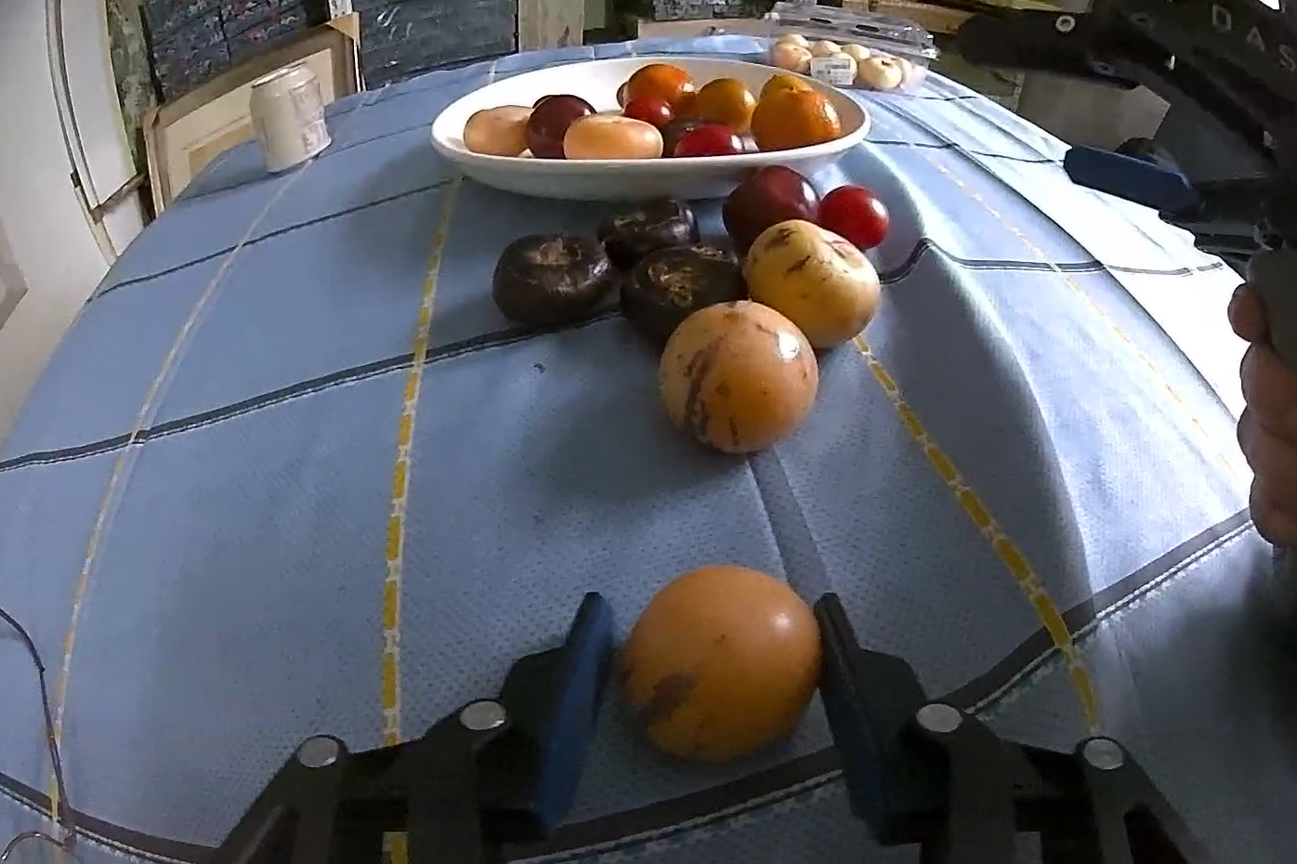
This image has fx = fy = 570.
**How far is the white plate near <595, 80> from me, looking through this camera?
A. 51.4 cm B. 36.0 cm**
B

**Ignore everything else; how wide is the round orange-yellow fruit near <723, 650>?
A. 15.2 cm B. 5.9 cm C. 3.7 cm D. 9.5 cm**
C

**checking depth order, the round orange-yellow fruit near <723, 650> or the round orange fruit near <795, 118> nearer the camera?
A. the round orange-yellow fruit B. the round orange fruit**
A

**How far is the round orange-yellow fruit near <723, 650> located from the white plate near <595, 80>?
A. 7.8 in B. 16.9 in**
B

